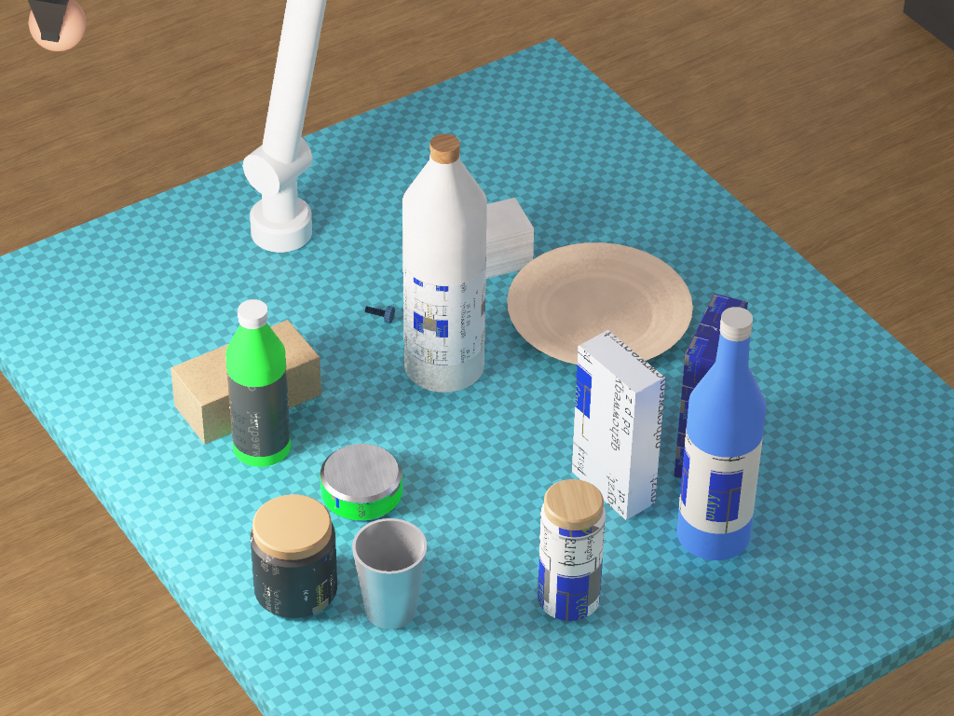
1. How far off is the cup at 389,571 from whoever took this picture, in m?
The camera is separated from the cup at 389,571 by 2.56 m.
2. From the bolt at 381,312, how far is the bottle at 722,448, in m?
The bottle at 722,448 lies at a distance from the bolt at 381,312 of about 0.52 m.
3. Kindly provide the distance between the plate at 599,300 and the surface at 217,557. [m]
The distance separating the plate at 599,300 and the surface at 217,557 is roughly 0.56 m.
